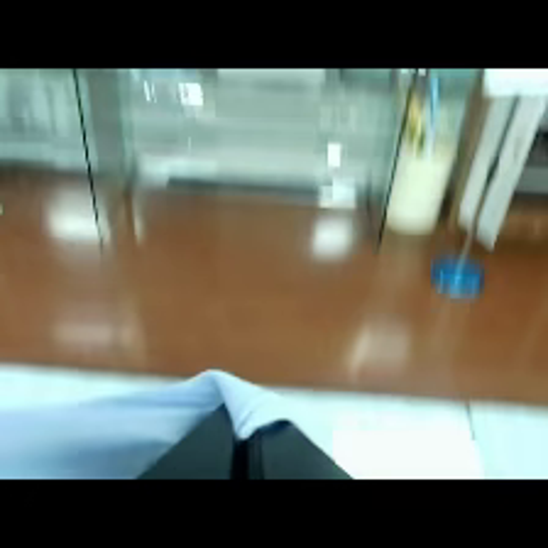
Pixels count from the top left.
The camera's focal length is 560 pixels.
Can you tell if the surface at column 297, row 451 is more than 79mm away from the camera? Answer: yep
